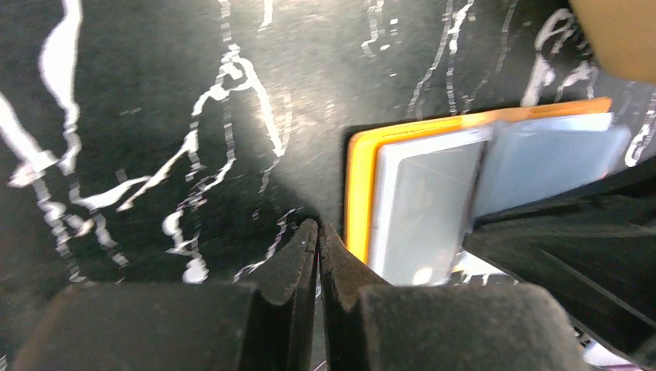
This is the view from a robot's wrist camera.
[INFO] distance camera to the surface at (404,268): 6.7 inches
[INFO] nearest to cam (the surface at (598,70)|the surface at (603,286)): the surface at (603,286)
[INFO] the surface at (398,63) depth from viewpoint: 5.1 inches
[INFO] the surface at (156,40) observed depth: 3.8 inches
